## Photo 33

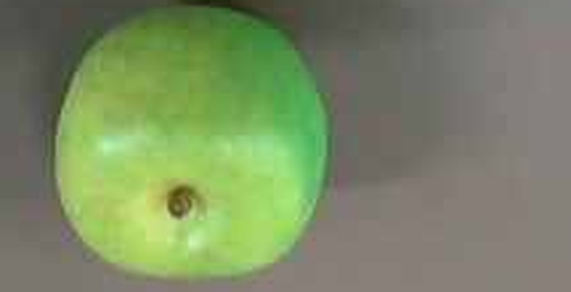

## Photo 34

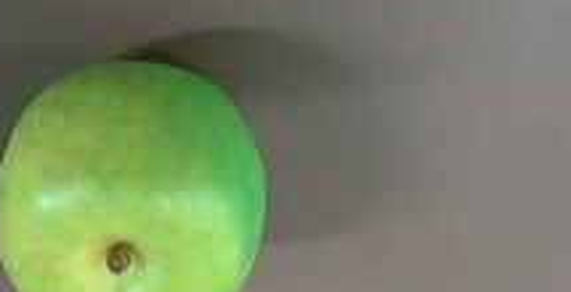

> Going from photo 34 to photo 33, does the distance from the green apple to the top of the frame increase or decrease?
decrease
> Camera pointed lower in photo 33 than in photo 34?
yes
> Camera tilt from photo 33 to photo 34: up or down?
up
